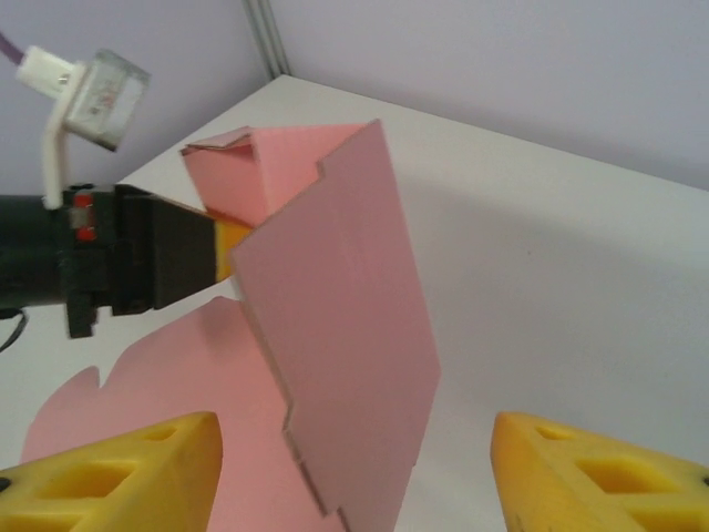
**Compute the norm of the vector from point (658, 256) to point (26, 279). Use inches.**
approx 19.2 in

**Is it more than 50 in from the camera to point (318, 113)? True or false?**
false

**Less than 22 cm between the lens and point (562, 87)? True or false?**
false

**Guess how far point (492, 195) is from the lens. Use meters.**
It's roughly 0.503 m from the lens.

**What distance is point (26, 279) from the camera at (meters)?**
0.205 m from the camera.

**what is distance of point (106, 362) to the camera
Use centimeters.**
That's 44.8 cm.

